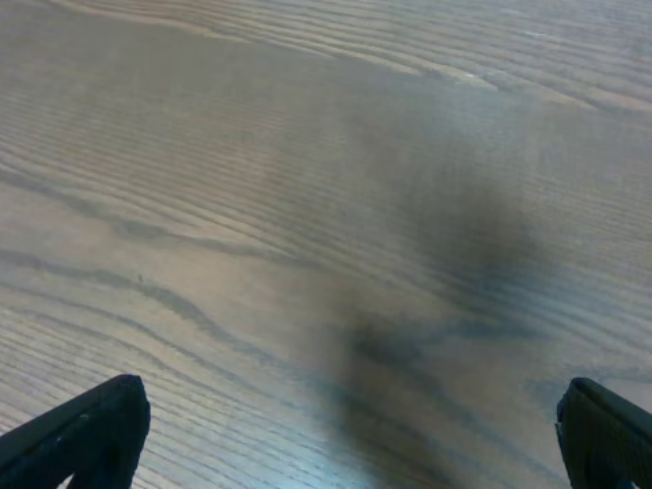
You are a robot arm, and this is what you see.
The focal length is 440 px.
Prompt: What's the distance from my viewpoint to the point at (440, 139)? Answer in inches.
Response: 12.8 in.

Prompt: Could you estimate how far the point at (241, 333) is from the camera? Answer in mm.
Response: 281 mm.

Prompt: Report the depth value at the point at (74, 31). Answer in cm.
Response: 43.7 cm.

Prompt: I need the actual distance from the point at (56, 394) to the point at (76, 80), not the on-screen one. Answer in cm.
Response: 27.6 cm.

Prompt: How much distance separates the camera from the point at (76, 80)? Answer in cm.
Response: 40.5 cm.

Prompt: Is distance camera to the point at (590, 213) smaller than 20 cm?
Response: No.

